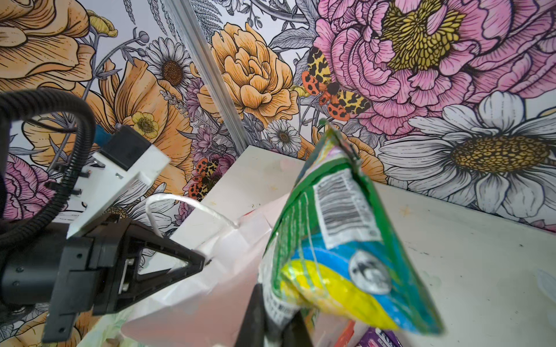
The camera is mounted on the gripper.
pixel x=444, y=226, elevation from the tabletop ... 0 millimetres
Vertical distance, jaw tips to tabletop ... 334 millimetres
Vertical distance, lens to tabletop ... 434 millimetres
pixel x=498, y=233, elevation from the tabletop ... 0 millimetres
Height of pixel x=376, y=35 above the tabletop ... 300 millimetres
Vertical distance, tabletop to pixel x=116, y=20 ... 419 millimetres
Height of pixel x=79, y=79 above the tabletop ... 375 millimetres
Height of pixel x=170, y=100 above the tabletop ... 254 millimetres
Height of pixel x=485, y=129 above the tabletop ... 169 millimetres
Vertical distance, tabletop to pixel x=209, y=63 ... 274 millimetres
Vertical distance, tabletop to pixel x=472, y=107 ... 202 millimetres
